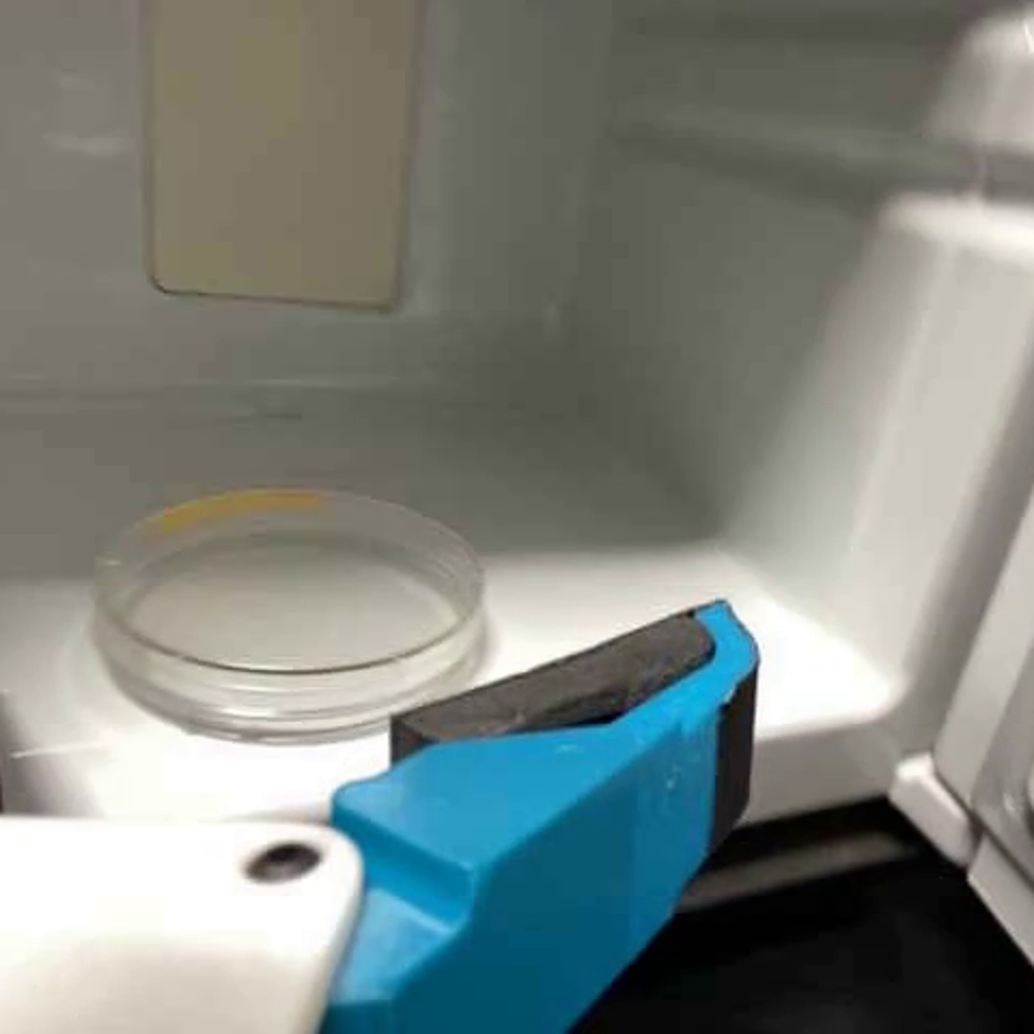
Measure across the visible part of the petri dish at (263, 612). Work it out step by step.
Actual span ~ 9.4 cm
Edges: (95, 613), (481, 613)
Span in pixels = 481 - 95 = 386 px
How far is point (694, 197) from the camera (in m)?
0.393
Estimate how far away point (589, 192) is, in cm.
47.6
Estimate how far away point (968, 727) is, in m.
0.275
